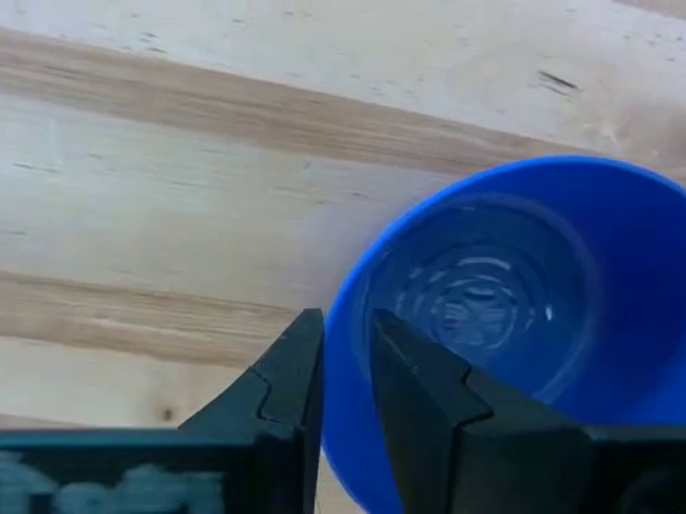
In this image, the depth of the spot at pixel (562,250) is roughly 15.9 cm.
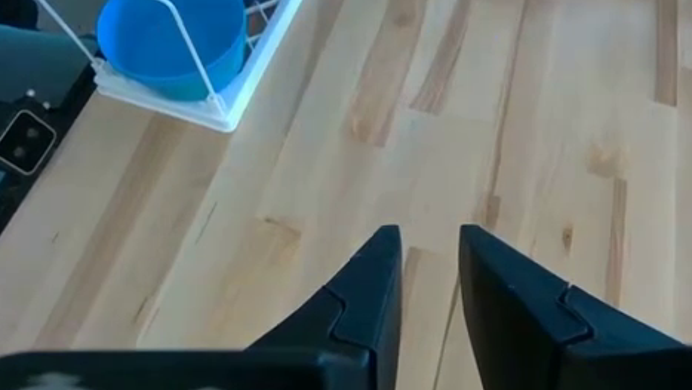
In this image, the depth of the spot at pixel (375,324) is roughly 6.5 cm.
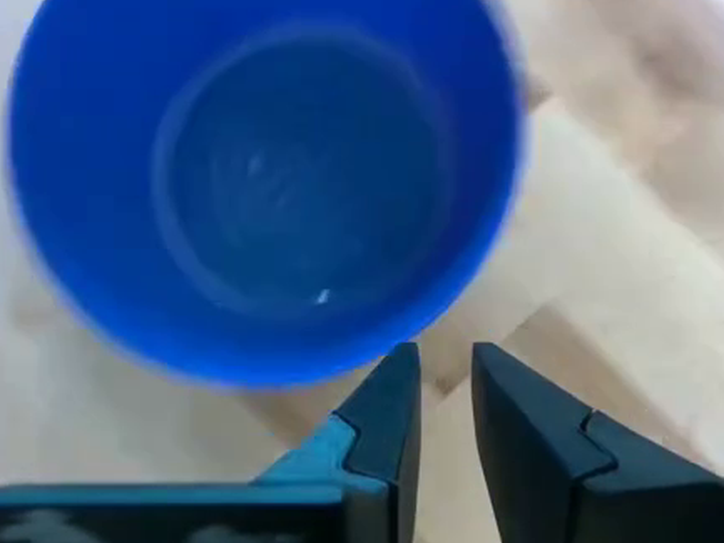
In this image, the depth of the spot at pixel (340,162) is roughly 16.1 cm.
